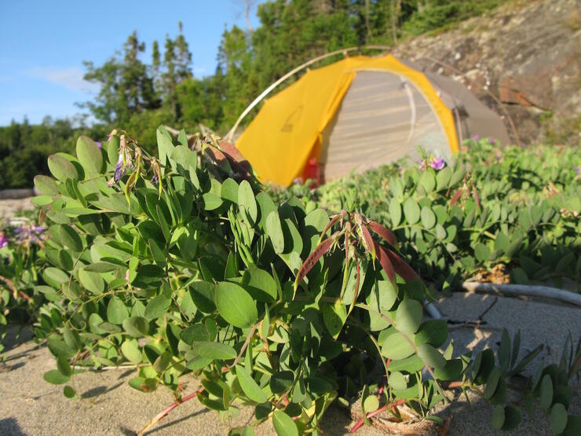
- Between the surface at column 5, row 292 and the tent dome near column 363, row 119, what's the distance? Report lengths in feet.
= 13.2
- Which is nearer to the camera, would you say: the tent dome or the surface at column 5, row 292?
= surface at column 5, row 292
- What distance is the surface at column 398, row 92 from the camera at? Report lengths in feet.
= 16.0
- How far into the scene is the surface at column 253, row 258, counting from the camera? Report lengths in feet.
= 3.0
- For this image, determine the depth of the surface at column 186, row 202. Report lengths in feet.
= 3.0
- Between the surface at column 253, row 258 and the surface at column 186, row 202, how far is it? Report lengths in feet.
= 0.4
